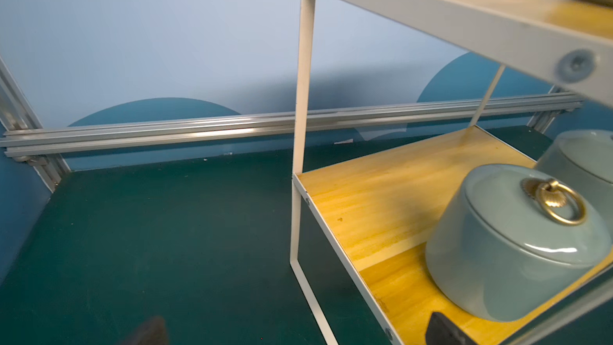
### The end grey-blue canister at <520, 236>, length end to end, in mm?
95 mm

### Depth to the end grey-blue canister at <520, 236>, please. Give it in mm.
141 mm

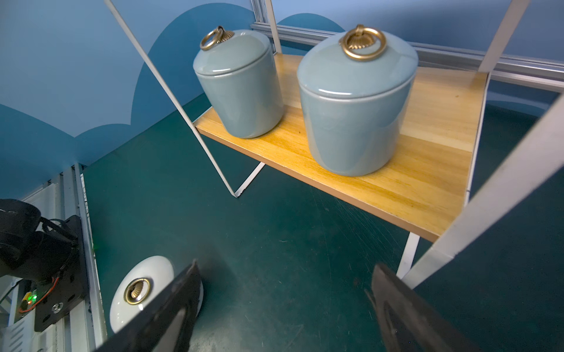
### Depth to the end grey-blue canister at <357, 70>, please. Give it in mm.
114 mm

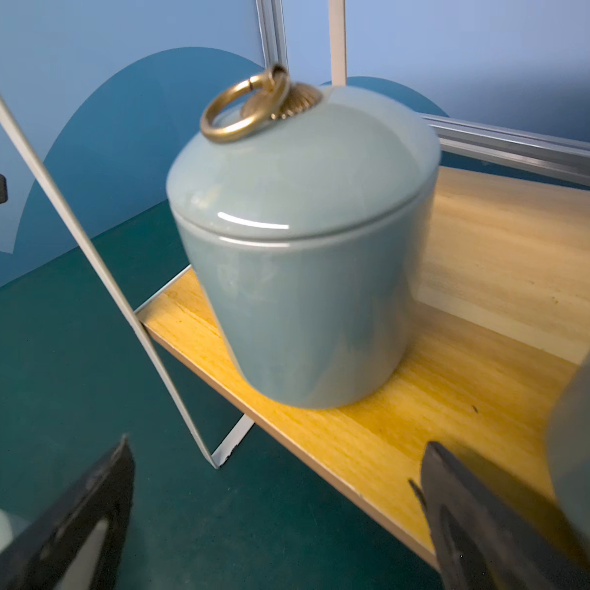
### Depth to the end grey-blue canister, please. Give it in mm.
78 mm

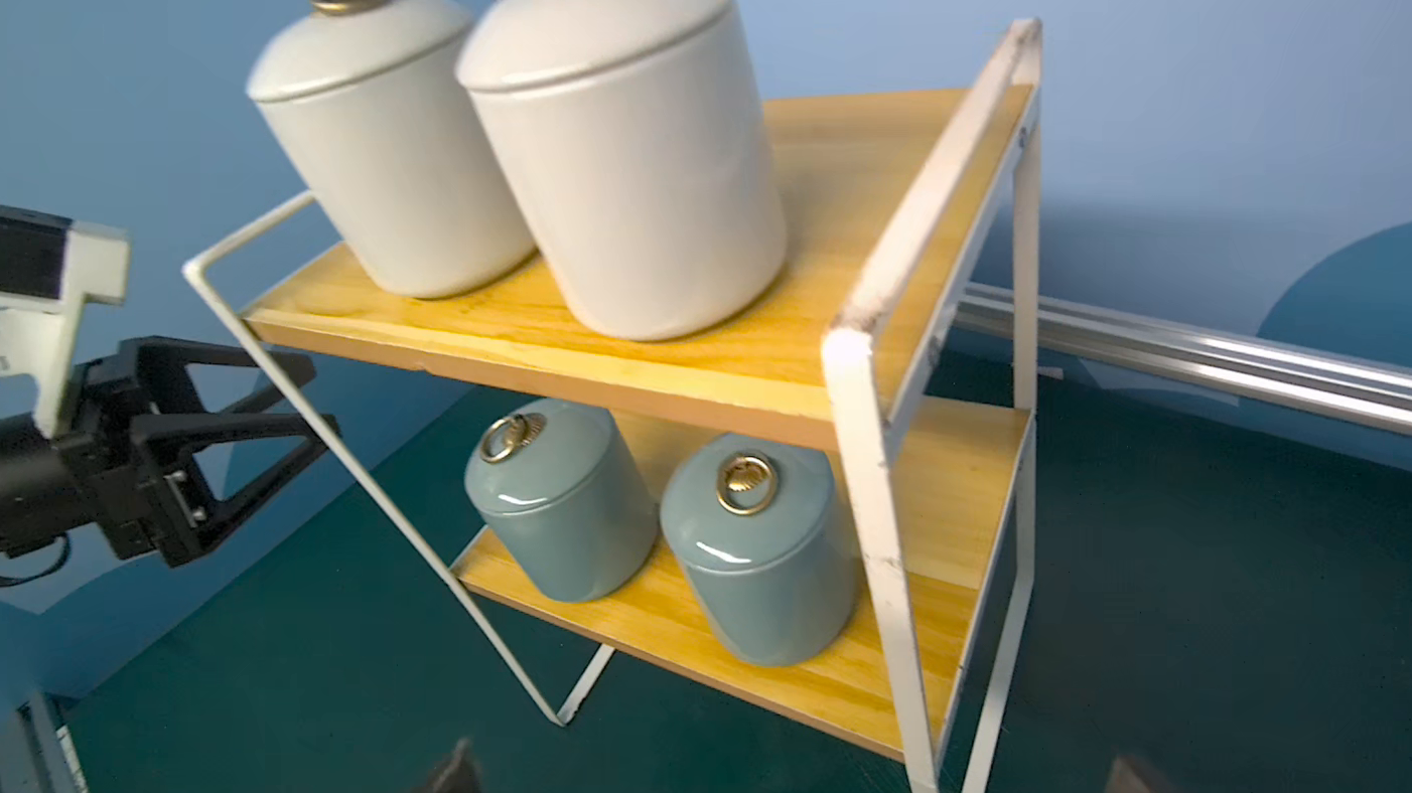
### Depth to the white canister at <361, 100>, please. Give it in mm.
209 mm

